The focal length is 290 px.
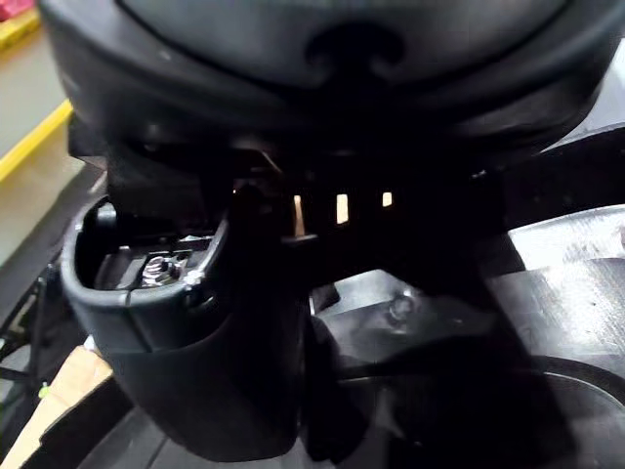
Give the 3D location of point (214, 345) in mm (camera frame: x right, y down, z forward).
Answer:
(-20, 20, 57)

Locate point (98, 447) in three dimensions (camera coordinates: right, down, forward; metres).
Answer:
(-0.105, 0.099, 0.138)

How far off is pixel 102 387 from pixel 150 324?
12.5 cm

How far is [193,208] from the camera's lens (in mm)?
58

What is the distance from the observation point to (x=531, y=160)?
0.329 feet

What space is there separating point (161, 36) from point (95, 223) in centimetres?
3.6

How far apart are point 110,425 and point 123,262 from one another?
127 mm

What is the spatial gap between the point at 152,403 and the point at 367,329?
7.5cm

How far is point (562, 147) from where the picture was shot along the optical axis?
102 mm

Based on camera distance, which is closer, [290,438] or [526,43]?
[526,43]

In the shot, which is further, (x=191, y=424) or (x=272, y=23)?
(x=191, y=424)

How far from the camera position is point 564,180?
3.96 inches

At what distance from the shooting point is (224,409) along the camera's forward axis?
0.214 feet

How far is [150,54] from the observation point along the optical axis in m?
0.043

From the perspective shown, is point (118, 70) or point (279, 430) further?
point (279, 430)

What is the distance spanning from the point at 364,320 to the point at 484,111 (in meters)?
0.084

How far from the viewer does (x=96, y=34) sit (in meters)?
0.042

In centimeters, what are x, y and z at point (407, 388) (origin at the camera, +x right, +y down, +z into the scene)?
(3.0, 5.1, 10.2)

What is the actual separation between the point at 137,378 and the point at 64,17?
0.061 metres

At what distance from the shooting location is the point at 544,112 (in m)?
0.052

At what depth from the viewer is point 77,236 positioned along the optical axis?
4.9 centimetres
